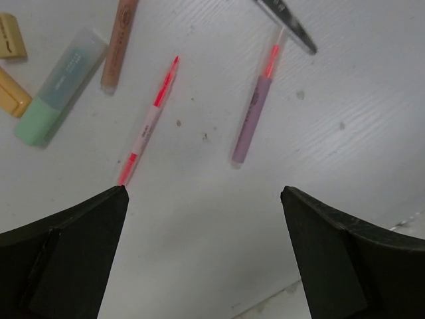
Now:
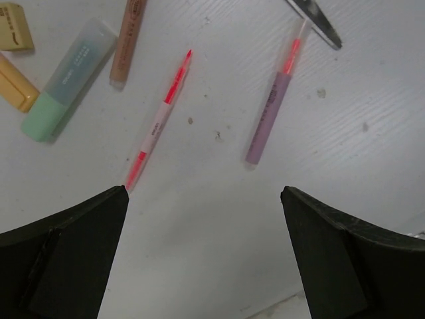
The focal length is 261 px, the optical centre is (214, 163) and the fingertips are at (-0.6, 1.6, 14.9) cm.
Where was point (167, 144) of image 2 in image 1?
[157, 146]
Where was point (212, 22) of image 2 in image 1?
[197, 31]
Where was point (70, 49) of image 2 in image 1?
[62, 56]
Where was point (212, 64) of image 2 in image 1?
[198, 69]
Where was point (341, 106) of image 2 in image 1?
[319, 106]
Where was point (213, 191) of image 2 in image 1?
[202, 190]
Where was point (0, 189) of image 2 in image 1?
out of view
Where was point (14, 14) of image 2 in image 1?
[8, 24]
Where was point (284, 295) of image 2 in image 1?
[273, 290]
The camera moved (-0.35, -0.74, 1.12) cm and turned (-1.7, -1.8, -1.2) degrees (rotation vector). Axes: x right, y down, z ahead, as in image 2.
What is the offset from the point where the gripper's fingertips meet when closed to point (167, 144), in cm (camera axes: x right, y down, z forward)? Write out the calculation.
In image 1: (157, 146)
Lens distortion: small
Corrected for the turn = (157, 146) rotated by (1.7, 1.8, 1.2) degrees = (166, 137)
Disparity in y = 137 − 144 = -7 px, too small to triangulate
Depth ≈ 23.1 cm
Right of the camera = (x − centre x) × depth / focal length = (167 − 214) × 23.1 / 261 = -4.2 cm
Down from the camera = (y − centre y) × depth / focal length = (144 − 163) × 23.1 / 261 = -1.7 cm
From the fingertips = (right, down, depth) − fingertips = (-4.2, -1.7, 23.1) − (-0.6, 1.6, 14.9) = (-3.6, -3.3, 8.2) cm
Between the fingers? no
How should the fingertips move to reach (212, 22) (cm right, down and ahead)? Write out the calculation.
In image 1: (197, 31)
Lens distortion: small
Corrected for the turn = (197, 31) rotated by (1.7, 1.8, 1.2) degrees = (208, 21)
Disparity in x = 208 − 212 = -4 px, too small to triangulate
Depth ≈ 19.6 cm
Right of the camera = (x − centre x) × depth / focal length = (212 − 214) × 19.6 / 261 = -0.2 cm
Down from the camera = (y − centre y) × depth / focal length = (22 − 163) × 19.6 / 261 = -10.6 cm
From the fingertips = (right, down, depth) − fingertips = (-0.2, -10.6, 19.6) − (-0.6, 1.6, 14.9) = (0.4, -12.2, 4.7) cm
Between the fingers? no
